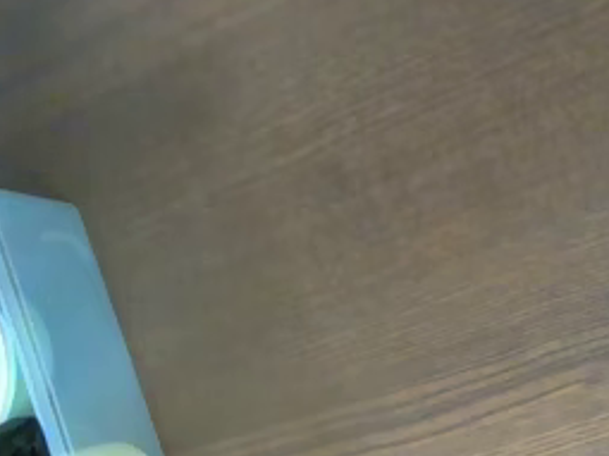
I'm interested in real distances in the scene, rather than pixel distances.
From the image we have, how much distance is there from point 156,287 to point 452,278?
0.189 meters

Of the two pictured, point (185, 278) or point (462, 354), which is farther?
point (185, 278)

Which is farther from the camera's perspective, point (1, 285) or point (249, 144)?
point (249, 144)

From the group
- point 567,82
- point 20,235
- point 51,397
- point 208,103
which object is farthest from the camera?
point 208,103

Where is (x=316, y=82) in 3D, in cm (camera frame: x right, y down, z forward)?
(0.8, -8.8, 46.6)

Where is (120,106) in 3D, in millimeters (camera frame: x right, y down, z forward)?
(-117, -80, 523)

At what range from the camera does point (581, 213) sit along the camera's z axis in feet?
1.306

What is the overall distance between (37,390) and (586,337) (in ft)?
0.931

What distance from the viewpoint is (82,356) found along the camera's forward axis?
18.42 inches

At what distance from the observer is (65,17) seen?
544mm

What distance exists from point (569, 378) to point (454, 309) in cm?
7.1

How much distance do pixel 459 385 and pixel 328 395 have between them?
0.255ft

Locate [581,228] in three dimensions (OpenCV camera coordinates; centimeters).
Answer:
(14.8, 0.0, 39.8)

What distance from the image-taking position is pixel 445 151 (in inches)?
16.95

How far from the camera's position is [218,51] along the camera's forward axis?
19.45 inches

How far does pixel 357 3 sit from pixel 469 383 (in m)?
0.229

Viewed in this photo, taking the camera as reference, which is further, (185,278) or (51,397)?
(185,278)

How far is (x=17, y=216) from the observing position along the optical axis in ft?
1.536

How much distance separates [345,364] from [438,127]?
0.145m

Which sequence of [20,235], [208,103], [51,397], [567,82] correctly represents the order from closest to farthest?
[567,82] < [51,397] < [20,235] < [208,103]

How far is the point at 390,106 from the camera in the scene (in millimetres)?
445

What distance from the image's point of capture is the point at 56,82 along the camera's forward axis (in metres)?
0.544

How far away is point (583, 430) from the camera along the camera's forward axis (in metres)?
0.394
